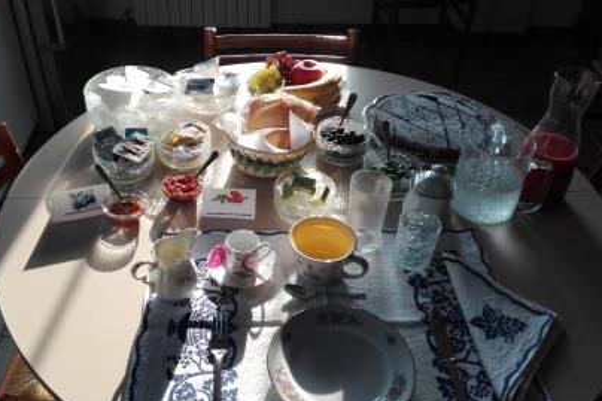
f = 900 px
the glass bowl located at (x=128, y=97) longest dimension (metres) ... 0.17
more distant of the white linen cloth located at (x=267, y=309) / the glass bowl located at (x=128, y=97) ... glass bowl
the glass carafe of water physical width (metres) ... 0.15
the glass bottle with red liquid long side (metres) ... 0.25
